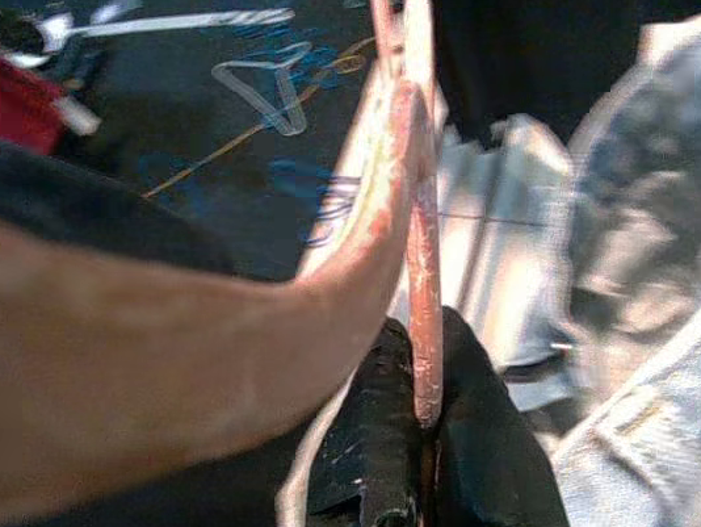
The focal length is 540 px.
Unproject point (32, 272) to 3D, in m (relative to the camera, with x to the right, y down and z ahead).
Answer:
(-0.043, 0.001, 0.073)

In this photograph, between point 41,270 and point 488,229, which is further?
point 488,229

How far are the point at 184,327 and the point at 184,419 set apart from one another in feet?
0.047

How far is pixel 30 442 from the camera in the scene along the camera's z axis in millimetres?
72

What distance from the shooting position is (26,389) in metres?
0.071

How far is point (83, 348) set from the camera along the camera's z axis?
0.247ft

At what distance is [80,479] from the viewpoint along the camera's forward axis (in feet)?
0.248

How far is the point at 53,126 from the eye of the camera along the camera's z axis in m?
1.097

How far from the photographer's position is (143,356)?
0.262 ft

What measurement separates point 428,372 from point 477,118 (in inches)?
27.10

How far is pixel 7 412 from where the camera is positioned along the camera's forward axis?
0.228 feet

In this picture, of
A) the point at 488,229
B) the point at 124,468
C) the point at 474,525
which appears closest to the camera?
the point at 474,525

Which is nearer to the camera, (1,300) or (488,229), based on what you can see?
(1,300)

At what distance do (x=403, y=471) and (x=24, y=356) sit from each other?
2.03 inches

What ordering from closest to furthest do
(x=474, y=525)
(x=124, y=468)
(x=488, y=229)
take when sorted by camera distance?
(x=474, y=525) → (x=124, y=468) → (x=488, y=229)

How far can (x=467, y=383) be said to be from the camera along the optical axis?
71mm

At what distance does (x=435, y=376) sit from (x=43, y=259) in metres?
0.057

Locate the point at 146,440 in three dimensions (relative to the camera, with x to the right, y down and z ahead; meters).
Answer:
(-0.030, 0.027, 0.079)

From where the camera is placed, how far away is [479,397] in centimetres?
6.8

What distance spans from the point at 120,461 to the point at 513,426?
5.6 cm

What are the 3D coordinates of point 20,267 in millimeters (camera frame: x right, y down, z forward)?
(-44, 1, 73)

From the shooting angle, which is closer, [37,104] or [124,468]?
[124,468]
